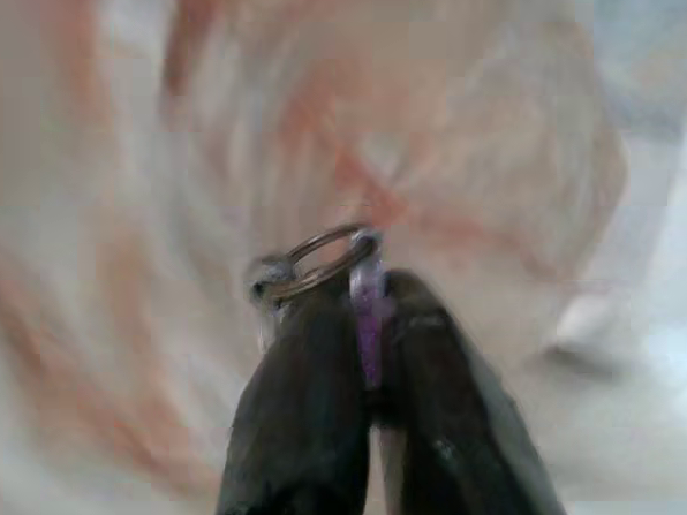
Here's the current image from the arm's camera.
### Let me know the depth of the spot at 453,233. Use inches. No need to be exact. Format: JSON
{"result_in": 11}

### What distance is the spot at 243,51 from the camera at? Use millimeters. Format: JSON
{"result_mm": 162}

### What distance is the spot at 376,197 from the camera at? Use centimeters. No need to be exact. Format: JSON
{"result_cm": 23}

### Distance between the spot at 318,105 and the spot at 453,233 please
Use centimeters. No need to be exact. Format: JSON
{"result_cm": 14}

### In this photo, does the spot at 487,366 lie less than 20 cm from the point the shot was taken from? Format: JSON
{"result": true}

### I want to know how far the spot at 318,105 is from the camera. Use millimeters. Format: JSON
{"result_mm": 191}

